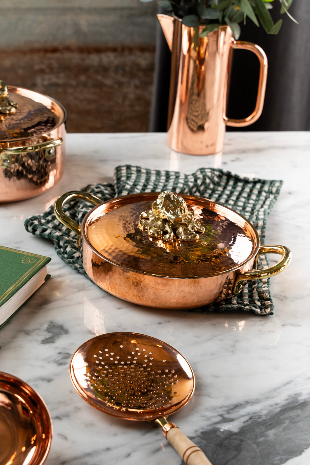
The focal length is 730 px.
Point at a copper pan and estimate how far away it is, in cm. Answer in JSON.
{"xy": [167, 250], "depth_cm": 93.5}
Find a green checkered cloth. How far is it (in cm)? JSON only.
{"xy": [173, 181], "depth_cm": 121.3}
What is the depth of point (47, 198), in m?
1.193
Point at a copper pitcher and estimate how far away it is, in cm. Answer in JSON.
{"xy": [203, 85], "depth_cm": 130.3}
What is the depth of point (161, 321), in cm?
92.9
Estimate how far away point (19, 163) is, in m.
1.080
